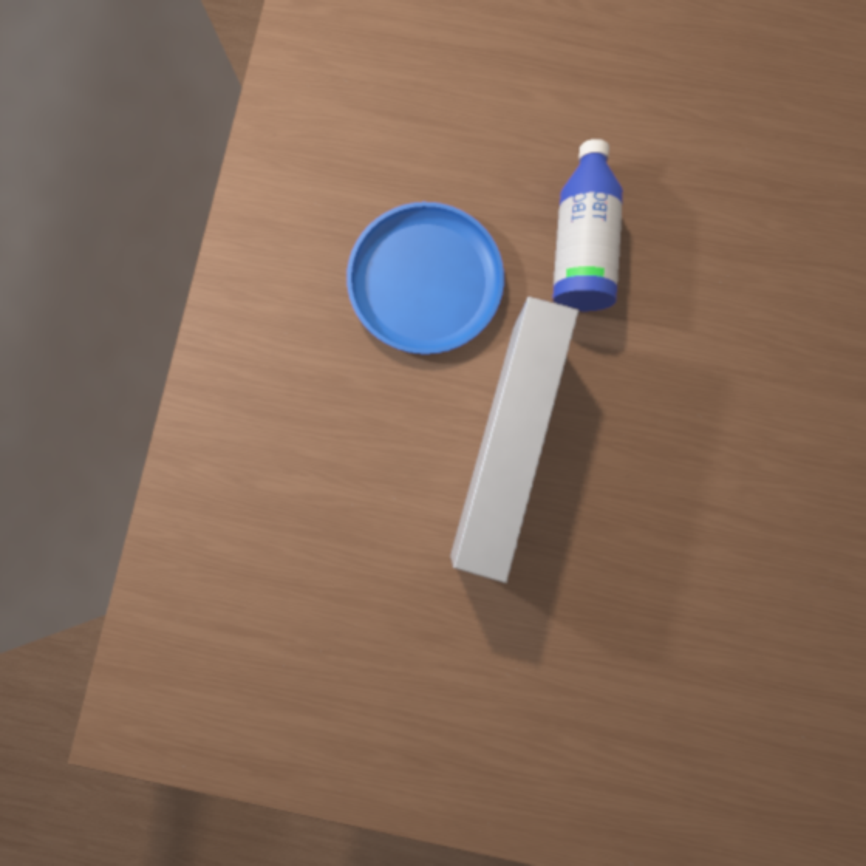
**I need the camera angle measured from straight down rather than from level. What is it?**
Approximately 6 degrees

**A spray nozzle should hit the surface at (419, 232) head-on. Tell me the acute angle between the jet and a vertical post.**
Approximately 1 degree

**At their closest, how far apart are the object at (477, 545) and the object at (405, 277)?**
Approximately 2.5 centimeters

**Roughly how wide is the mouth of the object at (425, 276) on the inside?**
Approximately 15.8 centimeters

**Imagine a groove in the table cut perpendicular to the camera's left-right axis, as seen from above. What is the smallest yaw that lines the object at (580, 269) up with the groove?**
Approximately 6 degrees

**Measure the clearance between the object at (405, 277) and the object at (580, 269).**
Approximately 5.2 centimeters

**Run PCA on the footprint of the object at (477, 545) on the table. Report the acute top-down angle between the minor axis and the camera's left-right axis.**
Approximately 17 degrees

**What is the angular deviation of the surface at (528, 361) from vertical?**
Approximately 90 degrees

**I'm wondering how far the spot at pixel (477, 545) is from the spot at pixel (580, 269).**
Approximately 28.7 centimeters

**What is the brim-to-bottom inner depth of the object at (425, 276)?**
Approximately 1.4 centimeters

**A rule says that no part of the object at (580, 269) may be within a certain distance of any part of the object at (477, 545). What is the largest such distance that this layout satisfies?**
Approximately 3.1 centimeters

